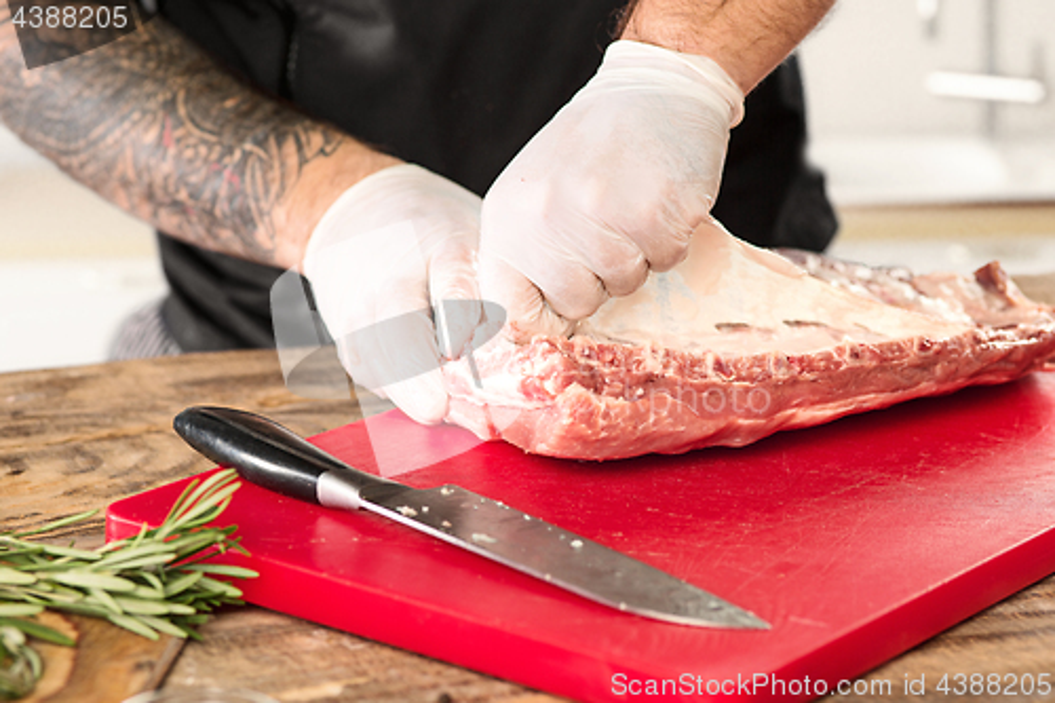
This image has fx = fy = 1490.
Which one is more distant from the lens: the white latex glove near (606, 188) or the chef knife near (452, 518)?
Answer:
The white latex glove is farther.
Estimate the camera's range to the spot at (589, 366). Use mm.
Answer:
It's roughly 768 millimeters from the lens.
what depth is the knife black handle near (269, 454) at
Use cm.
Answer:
Roughly 69.6 centimeters.
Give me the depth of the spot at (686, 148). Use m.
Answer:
I'd estimate 0.795 meters.
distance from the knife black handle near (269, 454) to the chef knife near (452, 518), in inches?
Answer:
I'd say 4.0 inches.
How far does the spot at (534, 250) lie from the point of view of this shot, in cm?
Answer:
77.6 centimeters from the camera.
